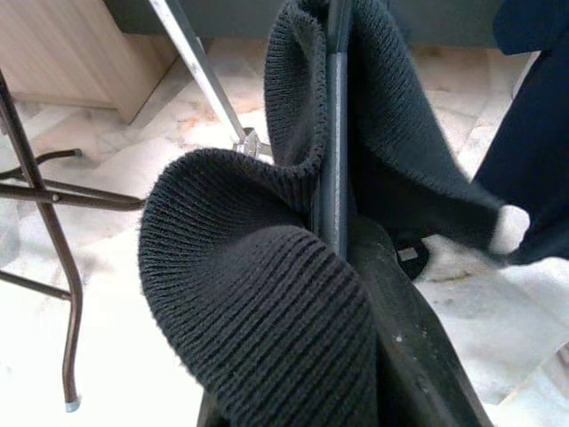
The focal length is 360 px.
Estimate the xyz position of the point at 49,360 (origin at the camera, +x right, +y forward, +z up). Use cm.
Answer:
(-51.9, 77.6, -31.9)

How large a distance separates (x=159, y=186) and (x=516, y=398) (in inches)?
29.47

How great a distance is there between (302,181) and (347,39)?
0.04 metres

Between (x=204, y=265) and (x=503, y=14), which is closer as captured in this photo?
(x=204, y=265)

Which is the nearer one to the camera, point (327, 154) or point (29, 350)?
point (327, 154)

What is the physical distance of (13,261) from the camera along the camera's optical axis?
928mm

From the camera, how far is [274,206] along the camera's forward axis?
0.07 meters

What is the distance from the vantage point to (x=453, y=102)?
979mm

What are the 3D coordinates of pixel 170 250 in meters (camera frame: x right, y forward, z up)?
(-0.021, 0.064, -0.007)

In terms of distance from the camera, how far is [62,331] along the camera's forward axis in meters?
0.80

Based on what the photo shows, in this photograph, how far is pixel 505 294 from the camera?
2.290ft

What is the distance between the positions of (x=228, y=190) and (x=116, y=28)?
1170 mm

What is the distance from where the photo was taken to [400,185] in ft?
0.32

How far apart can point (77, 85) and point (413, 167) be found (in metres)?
1.24

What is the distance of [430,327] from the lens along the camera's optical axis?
0.201ft

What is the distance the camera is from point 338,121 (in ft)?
0.26

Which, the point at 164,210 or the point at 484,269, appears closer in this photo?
the point at 164,210
